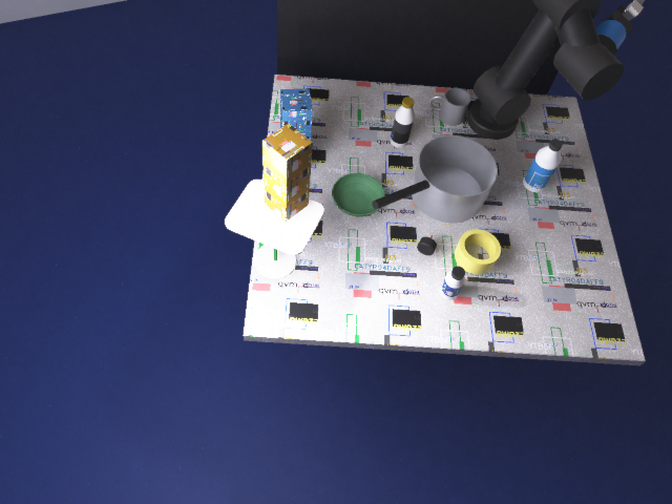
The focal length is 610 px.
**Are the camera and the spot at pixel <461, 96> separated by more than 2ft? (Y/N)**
Y.

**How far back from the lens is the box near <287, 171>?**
3.8ft, roughly.

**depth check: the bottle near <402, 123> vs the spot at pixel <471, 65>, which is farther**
The spot at pixel <471, 65> lies farther out.

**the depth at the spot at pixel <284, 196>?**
Approximately 4.1ft.

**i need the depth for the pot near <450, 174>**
About 5.5ft from the camera.

